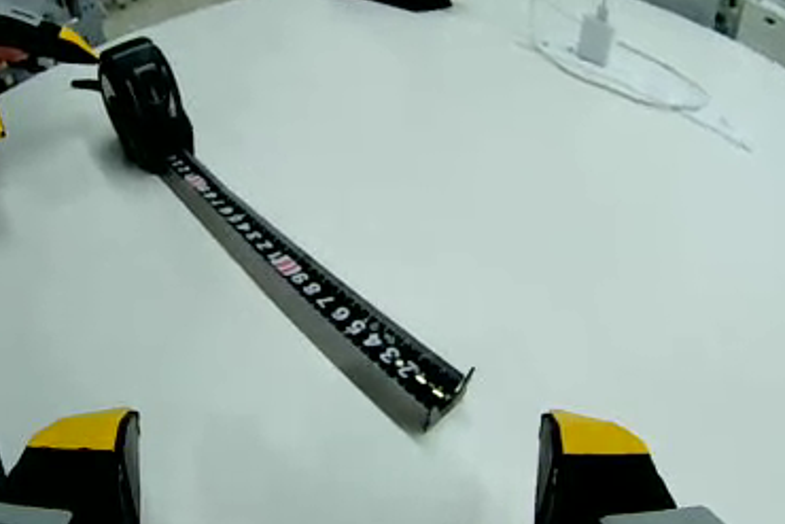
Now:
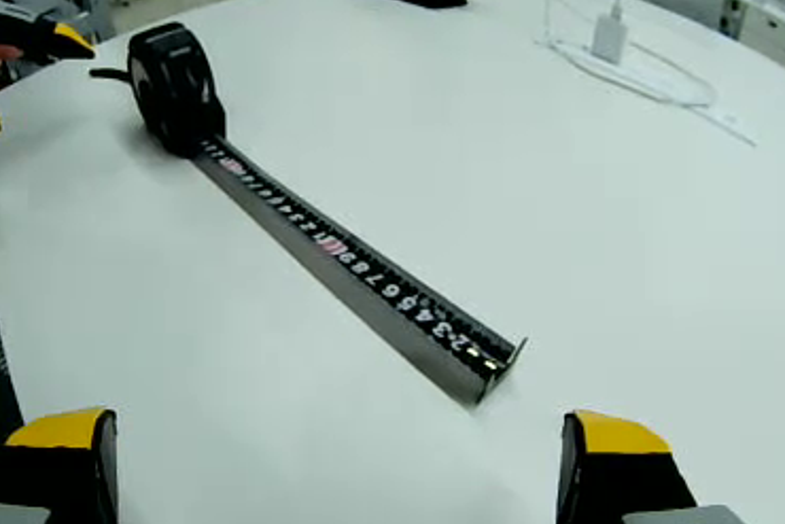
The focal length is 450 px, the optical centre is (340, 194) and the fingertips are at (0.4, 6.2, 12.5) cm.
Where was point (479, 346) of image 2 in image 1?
[426, 374]
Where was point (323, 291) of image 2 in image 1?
[276, 312]
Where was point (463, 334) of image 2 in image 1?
[411, 360]
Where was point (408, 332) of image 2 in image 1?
[354, 357]
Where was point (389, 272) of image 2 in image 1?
[340, 294]
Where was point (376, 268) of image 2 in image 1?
[327, 289]
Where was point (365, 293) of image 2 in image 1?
[315, 316]
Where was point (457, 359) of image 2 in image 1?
[402, 387]
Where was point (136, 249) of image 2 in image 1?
[104, 265]
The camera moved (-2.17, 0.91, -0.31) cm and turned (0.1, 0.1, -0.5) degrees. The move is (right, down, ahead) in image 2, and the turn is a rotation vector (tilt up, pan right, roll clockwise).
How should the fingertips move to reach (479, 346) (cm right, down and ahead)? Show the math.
In image 1: (426, 374)
Lens distortion: too large to triangulate
Depth by eye ≈ 16.2 cm
Right of the camera ≈ 5.4 cm
Down from the camera ≈ 5.9 cm
Offset = (right, down, depth) - fingertips = (5.4, 5.9, 16.2) - (0.4, 6.2, 12.5) = (5.0, -0.3, 3.7) cm
Would the fingertips close on that exact spot? no
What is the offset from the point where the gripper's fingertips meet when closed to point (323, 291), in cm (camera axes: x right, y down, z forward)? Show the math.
In image 1: (276, 312)
Lens distortion: small
With the camera's turn undone = (276, 312) rotated by (-0.1, -0.1, 0.5) degrees = (274, 312)
Shift in x = 274 - 323 = -49 px
Pixels from centre = 274 - 340 = -66 px
Depth = (focal length * move right - pixels from centre * move ahead) / shift = (450 * (-2.17) - (-66) * (-0.31)) / (-49) = (-976.5 - 20.46) / (-49) = -996.96 / (-49) = 20.3 cm
Right of the camera = (x - centre x) * depth / focal length = (323 - 340) * 20.3 / 450 = -0.8 cm
Down from the camera = (y - centre y) * depth / focal length = (291 - 194) * 20.3 / 450 = 4.4 cm
Offset = (right, down, depth) - fingertips = (-0.8, 4.4, 20.3) - (0.4, 6.2, 12.5) = (-1.2, -1.8, 7.8) cm
Would the fingertips close on that exact spot? no
